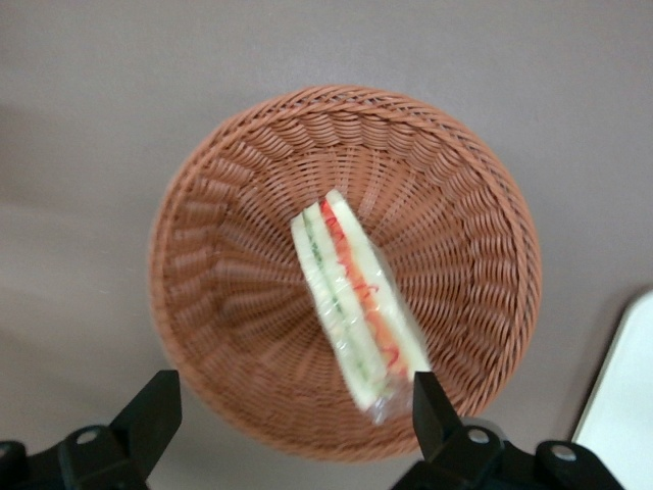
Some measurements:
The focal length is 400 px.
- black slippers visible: False
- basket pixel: [235, 203]
